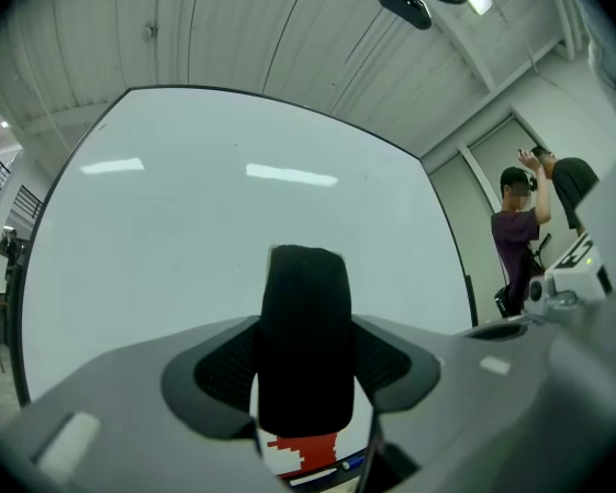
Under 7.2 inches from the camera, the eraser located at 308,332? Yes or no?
yes
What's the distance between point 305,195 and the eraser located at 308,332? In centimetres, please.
roughly 24.2 centimetres
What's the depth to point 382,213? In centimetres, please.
The depth is 35.3 centimetres.
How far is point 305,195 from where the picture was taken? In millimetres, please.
Roughly 283 millimetres.
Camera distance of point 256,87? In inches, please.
The depth is 37.8 inches.
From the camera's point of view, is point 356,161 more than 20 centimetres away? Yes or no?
yes
